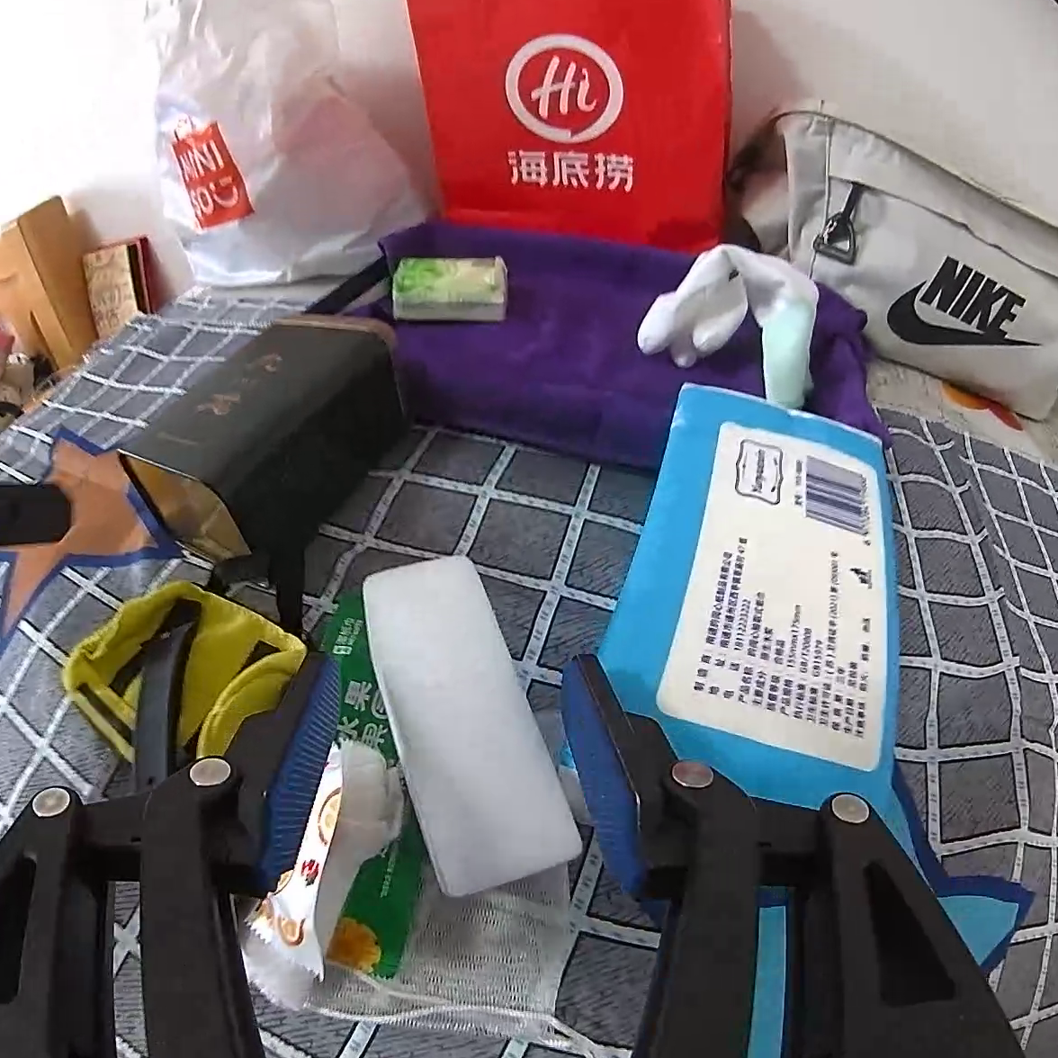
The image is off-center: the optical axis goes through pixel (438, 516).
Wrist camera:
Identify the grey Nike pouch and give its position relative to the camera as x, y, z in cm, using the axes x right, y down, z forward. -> (26.3, -24.0, 27.2)
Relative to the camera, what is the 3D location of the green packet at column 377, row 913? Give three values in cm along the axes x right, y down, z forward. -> (-2.1, 11.2, 13.1)
